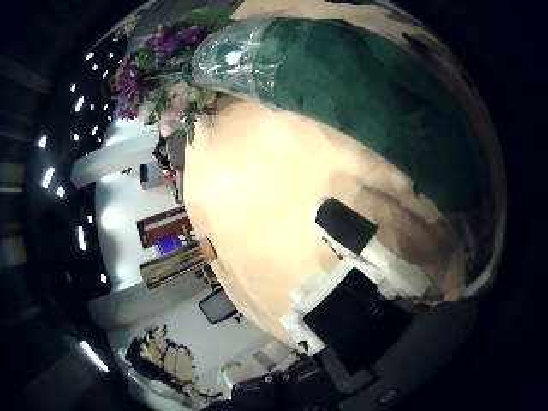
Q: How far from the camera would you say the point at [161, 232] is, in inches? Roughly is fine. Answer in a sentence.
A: The distance between the lens and the point at [161, 232] is 126 in.
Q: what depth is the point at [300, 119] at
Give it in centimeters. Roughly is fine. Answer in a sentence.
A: From the lens, the point at [300, 119] is about 10 cm away.
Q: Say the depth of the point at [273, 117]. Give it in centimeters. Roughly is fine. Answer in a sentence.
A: Along the camera's viewing axis, the point at [273, 117] is 11 cm out.
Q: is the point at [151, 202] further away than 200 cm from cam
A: Yep
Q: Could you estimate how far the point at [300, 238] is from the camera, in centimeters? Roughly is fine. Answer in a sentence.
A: The estimated depth of the point at [300, 238] from the camera is 13 cm.
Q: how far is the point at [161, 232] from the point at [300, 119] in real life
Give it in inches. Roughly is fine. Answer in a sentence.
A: The point at [300, 119] and the point at [161, 232] are 185 in apart.
